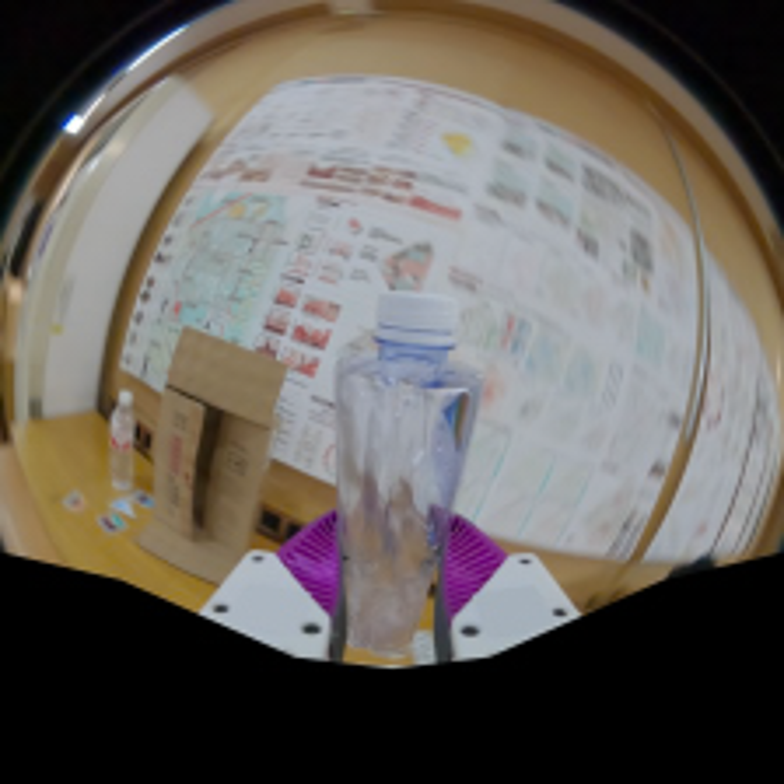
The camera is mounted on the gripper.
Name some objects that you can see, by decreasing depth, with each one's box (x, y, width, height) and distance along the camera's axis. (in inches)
1. large printed poster: [122, 77, 574, 483]; 22.9 in
2. brown cardboard box: [136, 329, 151, 255]; 19.3 in

